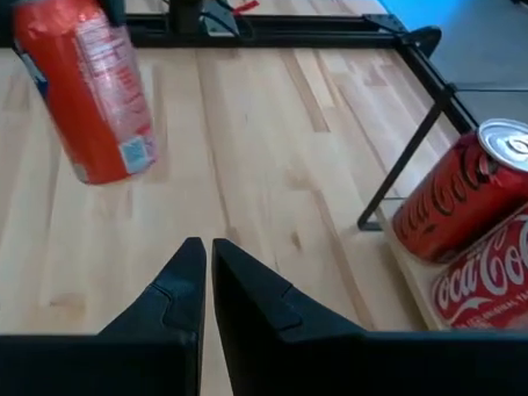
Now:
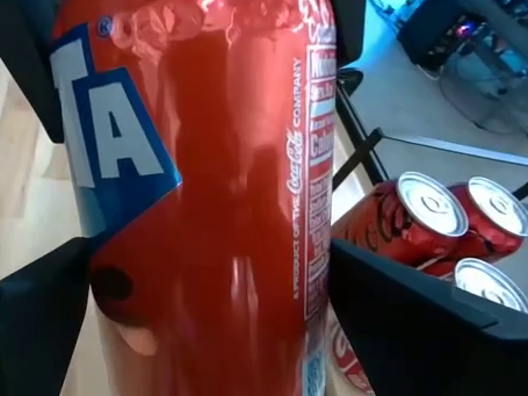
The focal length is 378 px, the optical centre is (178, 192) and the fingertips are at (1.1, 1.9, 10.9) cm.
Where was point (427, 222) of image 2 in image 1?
[516, 164]
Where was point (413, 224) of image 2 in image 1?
[500, 168]
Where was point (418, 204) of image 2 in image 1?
[503, 149]
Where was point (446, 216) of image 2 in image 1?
out of view
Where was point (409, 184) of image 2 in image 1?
[492, 130]
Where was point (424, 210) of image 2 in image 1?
[511, 153]
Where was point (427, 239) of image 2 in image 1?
[518, 181]
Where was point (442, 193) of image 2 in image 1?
out of view
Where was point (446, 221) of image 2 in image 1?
out of view
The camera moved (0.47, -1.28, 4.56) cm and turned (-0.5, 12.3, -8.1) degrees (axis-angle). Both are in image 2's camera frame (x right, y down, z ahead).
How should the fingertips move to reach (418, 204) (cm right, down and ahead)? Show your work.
Same point in image 1: (503, 149)
Lens distortion: small, but there's too little parallax to triangulate reliably
Depth ≈ 25.5 cm
Right of the camera ≈ 16.4 cm
Down from the camera ≈ 0.8 cm
From the fingertips = (right, down, depth) − fingertips = (16.4, 0.8, 25.5) − (1.1, 1.9, 10.9) = (15.3, -1.1, 14.6) cm
Is that point where the fingertips would close? no
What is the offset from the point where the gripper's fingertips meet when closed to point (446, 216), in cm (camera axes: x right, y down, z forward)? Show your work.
Same point in image 1: out of view, so can't triangulate
Depth ≈ 25.7 cm
Right of the camera ≈ 18.4 cm
Down from the camera ≈ 1.6 cm
From the fingertips = (right, down, depth) − fingertips = (18.4, 1.6, 25.7) − (1.1, 1.9, 10.9) = (17.3, -0.3, 14.8) cm
Is that point where the fingertips would close? no
